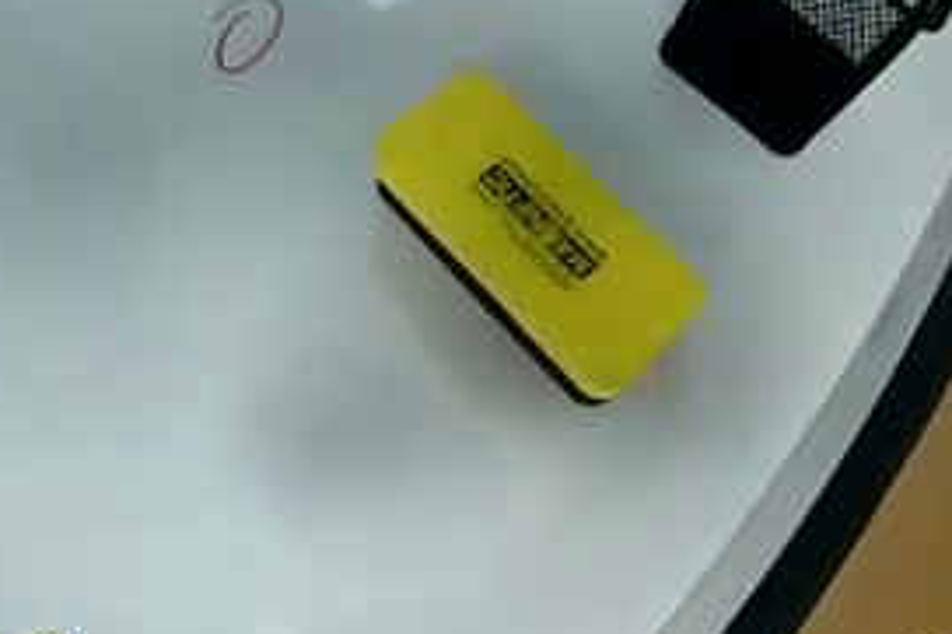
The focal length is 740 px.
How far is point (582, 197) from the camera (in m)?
0.228
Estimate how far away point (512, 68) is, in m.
0.271
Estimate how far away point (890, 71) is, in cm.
30.2
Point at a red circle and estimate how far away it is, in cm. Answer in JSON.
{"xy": [264, 5], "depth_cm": 26.5}
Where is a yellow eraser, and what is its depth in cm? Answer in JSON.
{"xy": [484, 180], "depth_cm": 22.6}
